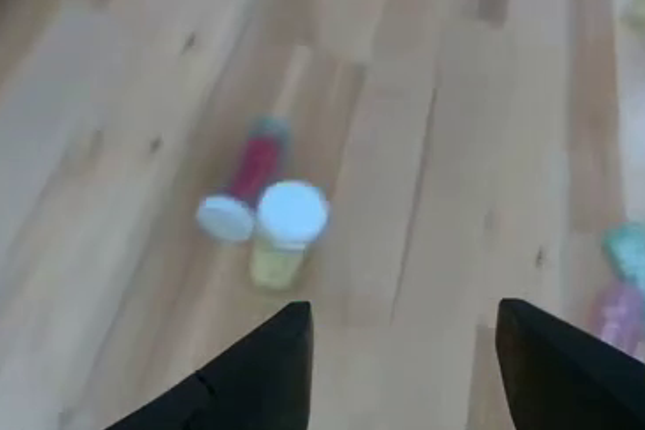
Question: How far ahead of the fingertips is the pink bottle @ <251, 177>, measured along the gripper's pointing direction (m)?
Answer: about 0.17 m

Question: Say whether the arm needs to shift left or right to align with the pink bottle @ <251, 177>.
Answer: left

